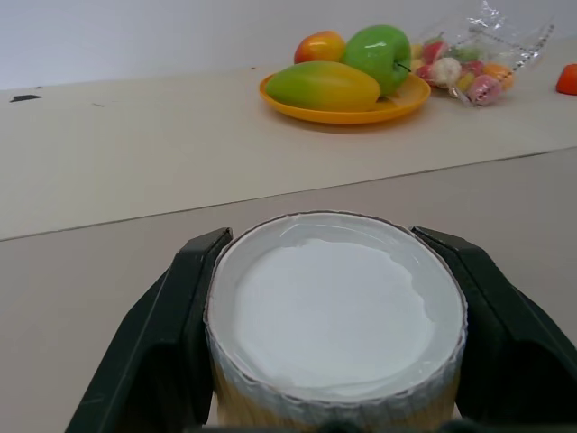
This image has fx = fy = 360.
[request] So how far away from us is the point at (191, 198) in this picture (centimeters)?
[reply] That's 26.4 centimeters.
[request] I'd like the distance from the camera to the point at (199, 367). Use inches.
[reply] I'd say 2.5 inches.
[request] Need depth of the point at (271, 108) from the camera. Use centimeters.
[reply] Maybe 42.2 centimeters.
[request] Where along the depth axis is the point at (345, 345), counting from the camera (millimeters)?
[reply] It's 63 millimeters away.
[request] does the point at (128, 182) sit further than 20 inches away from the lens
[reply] No.
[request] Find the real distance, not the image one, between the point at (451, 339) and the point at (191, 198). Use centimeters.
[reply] ~22.9 centimeters
